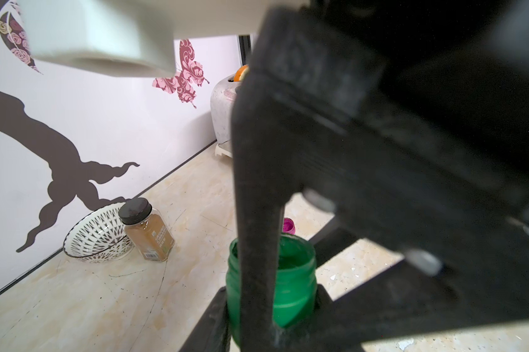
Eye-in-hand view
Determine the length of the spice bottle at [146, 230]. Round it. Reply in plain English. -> Measured end to end, the spice bottle at [146, 230] is approximately 4 inches.
